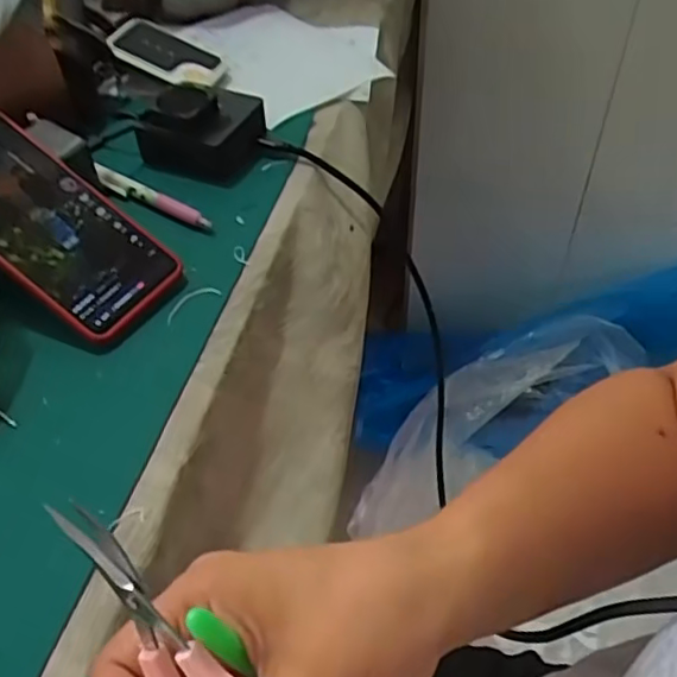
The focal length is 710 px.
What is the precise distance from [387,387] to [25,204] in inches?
29.54

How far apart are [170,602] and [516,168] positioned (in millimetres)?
1080

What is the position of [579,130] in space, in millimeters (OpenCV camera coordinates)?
(373, -323, 1100)

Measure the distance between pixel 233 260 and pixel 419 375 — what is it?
26.34 inches

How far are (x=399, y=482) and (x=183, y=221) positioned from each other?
590 mm

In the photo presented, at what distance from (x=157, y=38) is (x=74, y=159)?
18.3 cm

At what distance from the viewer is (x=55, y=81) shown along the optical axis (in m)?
0.542

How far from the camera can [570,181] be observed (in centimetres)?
121.6

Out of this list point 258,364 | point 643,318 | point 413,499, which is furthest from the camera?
point 643,318

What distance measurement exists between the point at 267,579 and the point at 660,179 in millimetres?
1176

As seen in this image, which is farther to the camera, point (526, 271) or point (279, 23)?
point (526, 271)

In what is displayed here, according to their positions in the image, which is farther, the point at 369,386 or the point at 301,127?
the point at 369,386

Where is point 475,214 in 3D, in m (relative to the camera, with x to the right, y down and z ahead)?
(0.247, -0.224, 1.278)

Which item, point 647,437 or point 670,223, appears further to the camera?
point 670,223

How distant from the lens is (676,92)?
1.021 meters

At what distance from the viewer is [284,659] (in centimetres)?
21.6

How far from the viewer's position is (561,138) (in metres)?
1.126

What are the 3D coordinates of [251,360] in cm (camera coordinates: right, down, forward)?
(-5.5, 1.4, 44.3)

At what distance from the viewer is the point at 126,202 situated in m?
0.513

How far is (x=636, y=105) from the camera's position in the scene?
1.050 meters

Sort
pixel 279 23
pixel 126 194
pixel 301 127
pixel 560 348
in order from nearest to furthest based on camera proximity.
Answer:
pixel 126 194 < pixel 301 127 < pixel 279 23 < pixel 560 348

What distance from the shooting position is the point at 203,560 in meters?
0.244

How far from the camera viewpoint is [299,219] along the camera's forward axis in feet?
1.658
